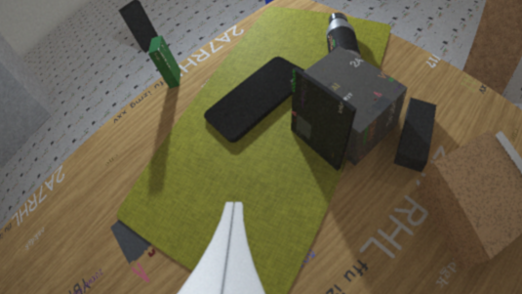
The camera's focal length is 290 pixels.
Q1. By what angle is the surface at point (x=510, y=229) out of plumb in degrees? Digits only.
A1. 90

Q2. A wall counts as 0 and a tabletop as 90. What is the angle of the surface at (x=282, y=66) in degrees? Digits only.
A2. 90

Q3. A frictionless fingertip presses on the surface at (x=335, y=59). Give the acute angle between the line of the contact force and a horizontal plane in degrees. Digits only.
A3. 90

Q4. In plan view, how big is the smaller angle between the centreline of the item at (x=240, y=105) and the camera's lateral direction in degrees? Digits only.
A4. 42

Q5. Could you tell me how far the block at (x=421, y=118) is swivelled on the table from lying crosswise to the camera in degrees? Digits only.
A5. 63

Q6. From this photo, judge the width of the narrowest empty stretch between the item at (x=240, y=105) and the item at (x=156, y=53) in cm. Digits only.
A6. 8.7

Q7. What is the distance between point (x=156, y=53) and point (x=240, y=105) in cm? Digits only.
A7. 14.2

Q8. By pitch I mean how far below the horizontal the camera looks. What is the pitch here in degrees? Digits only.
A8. 56

